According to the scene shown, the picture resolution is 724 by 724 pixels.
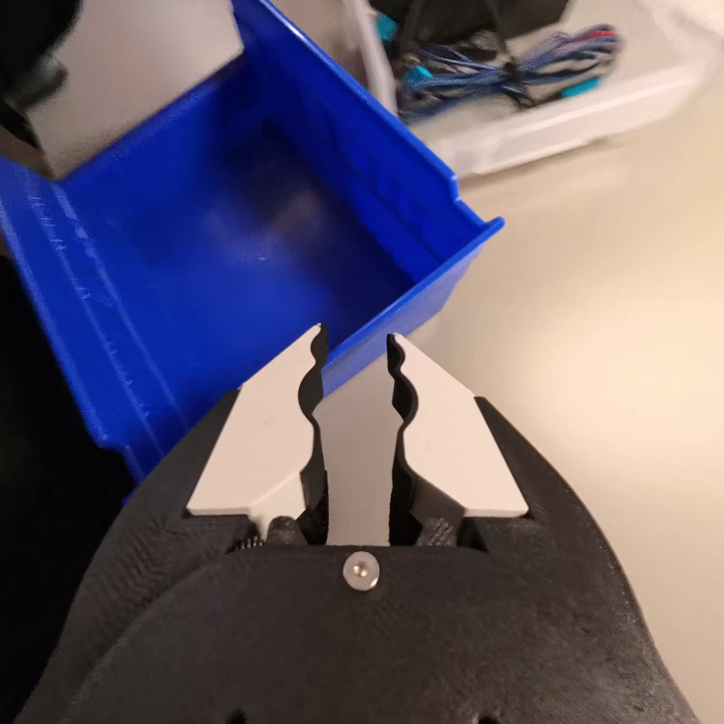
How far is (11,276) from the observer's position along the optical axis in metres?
0.26

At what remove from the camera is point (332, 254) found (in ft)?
0.86

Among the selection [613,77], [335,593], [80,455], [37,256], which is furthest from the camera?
[613,77]

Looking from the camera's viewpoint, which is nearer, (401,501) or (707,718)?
(401,501)

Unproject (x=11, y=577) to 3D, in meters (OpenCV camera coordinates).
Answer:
(-0.203, 0.125, 0.176)

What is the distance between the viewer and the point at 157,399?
0.656 feet

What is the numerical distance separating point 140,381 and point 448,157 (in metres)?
0.27

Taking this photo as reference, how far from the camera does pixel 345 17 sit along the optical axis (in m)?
0.33

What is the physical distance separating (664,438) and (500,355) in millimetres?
114

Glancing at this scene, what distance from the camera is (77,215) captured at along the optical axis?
0.26 metres

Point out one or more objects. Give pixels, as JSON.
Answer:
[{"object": "blue bin", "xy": [450, 250]}, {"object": "clear bin", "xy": [548, 129]}]

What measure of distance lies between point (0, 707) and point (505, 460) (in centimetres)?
30.0

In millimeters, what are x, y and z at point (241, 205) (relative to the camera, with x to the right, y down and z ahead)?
(-114, -148, 287)

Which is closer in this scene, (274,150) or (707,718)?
(707,718)

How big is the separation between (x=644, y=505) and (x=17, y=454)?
0.40 meters

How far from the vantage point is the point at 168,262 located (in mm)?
283

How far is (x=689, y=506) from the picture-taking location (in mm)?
191

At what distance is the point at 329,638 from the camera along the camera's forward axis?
0.142 feet
